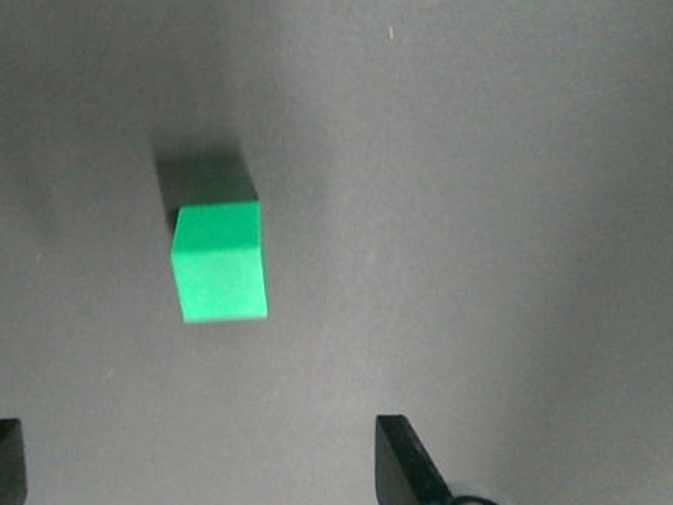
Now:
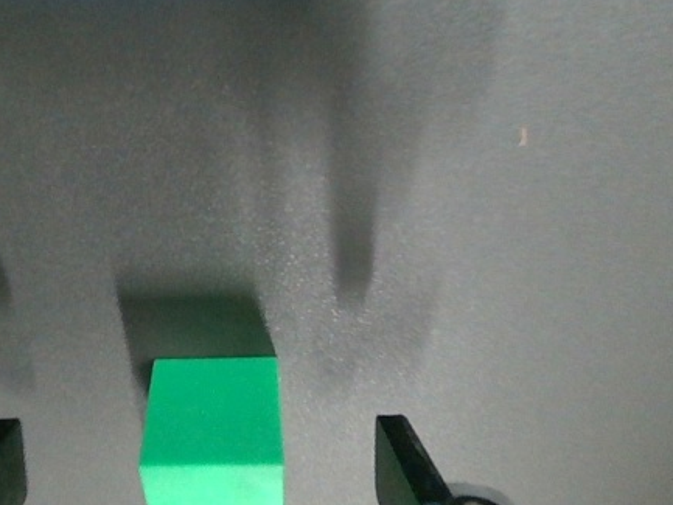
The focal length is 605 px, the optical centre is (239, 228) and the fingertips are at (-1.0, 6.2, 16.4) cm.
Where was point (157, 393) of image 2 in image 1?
[182, 223]
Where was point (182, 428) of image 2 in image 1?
[198, 236]
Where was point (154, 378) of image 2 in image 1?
[179, 214]
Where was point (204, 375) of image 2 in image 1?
[212, 211]
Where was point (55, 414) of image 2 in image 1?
[111, 250]
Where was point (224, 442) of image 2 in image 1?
[225, 240]
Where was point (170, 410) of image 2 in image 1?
[190, 228]
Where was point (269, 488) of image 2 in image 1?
[254, 270]
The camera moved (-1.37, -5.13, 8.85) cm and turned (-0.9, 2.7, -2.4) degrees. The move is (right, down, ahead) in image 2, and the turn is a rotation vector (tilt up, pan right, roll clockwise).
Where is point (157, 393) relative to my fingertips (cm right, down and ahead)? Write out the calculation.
In image 1: (182, 223)
Lens distortion: small
Corrected for the turn = (182, 223) rotated by (0.9, -2.7, 2.4) degrees = (154, 210)
Shift in y = 210 − 393 = -183 px
Pixels from centre = 210 − 228 = -18 px
Depth = (focal length × move down − pixels from centre × move ahead) ÷ shift = (605 × (-5.13) − (-18) × 8.85) ÷ (-183) = (-3103.65 − (-159.3)) ÷ (-183) = -2944.35 ÷ (-183) = 16.1 cm
Right of the camera = (x − centre x) × depth ÷ focal length = (157 − 239) × 16.1 ÷ 605 = -2.2 cm
Down from the camera = (y − centre y) × depth ÷ focal length = (393 − 228) × 16.1 ÷ 605 = 4.4 cm
From the fingertips = (right, down, depth) − fingertips = (-2.2, 4.4, 16.1) − (-1.0, 6.2, 16.4) = (-1.2, -1.8, -0.3) cm
If I closed now, would that point be between the fingertips? no
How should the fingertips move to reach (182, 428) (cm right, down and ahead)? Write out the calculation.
In image 1: (198, 236)
Lens distortion: small
Corrected for the turn = (198, 236) rotated by (0.9, -2.7, 2.4) degrees = (169, 224)
Shift in y = 224 − 428 = -204 px
Pixels from centre = 224 − 228 = -4 px
Depth = (focal length × move down − pixels from centre × move ahead) ÷ shift = (605 × (-5.13) − (-4) × 8.85) ÷ (-204) = (-3103.65 − (-35.4)) ÷ (-204) = -3068.25 ÷ (-204) = 15.0 cm
Right of the camera = (x − centre x) × depth ÷ focal length = (182 − 239) × 15.0 ÷ 605 = -1.4 cm
Down from the camera = (y − centre y) × depth ÷ focal length = (428 − 228) × 15.0 ÷ 605 = 5.0 cm
From the fingertips = (right, down, depth) − fingertips = (-1.4, 5.0, 15.0) − (-1.0, 6.2, 16.4) = (-0.4, -1.2, -1.4) cm
If I closed now, would that point be between the fingertips? maybe
